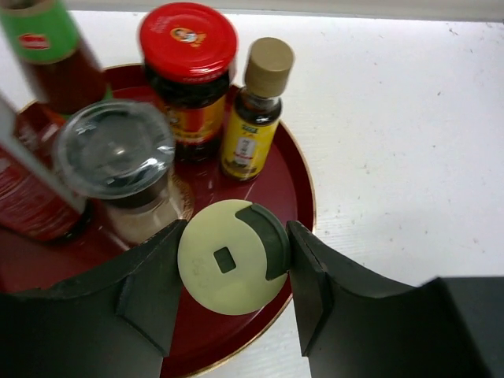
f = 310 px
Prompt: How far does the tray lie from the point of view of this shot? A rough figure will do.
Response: 26 centimeters

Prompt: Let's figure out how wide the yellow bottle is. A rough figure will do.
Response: 3 centimeters

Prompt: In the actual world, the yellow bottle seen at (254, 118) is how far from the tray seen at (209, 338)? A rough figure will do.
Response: 18 centimeters

